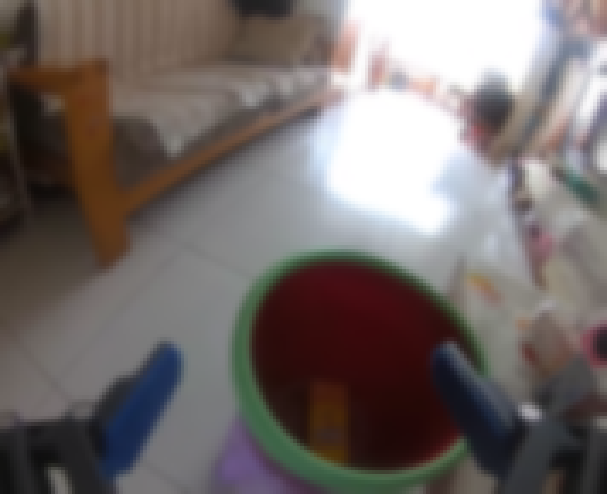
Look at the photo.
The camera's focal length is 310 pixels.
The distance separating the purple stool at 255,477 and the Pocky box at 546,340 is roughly 47.3 centimeters.
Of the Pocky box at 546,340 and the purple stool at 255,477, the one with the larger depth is the purple stool.
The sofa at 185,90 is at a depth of 95.8 centimeters.
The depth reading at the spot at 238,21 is 155.5 centimeters.
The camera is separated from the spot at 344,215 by 125.7 centimeters.
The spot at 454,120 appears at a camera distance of 351.0 centimeters.
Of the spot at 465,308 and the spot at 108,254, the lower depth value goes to the spot at 465,308.
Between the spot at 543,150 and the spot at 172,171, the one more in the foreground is the spot at 172,171.
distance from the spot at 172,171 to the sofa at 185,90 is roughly 31.3 centimeters
